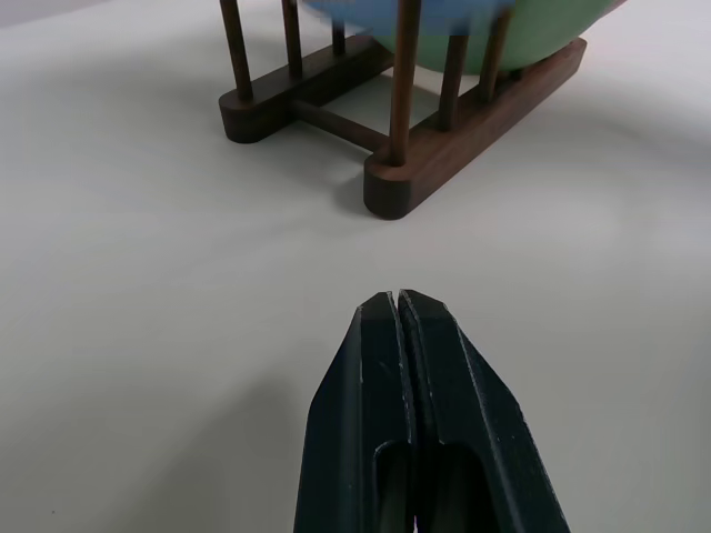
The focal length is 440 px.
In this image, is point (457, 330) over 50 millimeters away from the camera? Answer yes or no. Yes.
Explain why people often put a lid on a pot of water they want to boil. A lid traps heat and steam, so the water boils sooner.
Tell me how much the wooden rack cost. I can't tell what the wooden rack cost from a photo.
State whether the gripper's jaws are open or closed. Closed together.
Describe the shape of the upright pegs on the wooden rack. They are thin, straight, round rods.
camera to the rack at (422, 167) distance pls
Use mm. 163 millimeters.
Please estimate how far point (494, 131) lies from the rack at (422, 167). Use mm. 59 millimeters.
